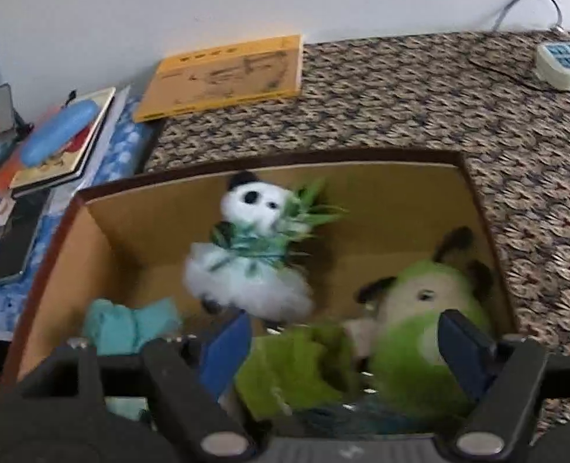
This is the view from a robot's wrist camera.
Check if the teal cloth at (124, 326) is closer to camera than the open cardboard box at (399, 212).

Yes.

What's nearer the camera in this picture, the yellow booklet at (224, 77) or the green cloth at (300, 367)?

The green cloth.

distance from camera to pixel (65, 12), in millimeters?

Approx. 663 mm.

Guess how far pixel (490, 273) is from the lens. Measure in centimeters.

Approx. 24.2 cm.

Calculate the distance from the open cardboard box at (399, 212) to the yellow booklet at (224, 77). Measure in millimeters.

Approx. 420 mm.

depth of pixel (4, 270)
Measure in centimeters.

Approx. 48.6 cm.

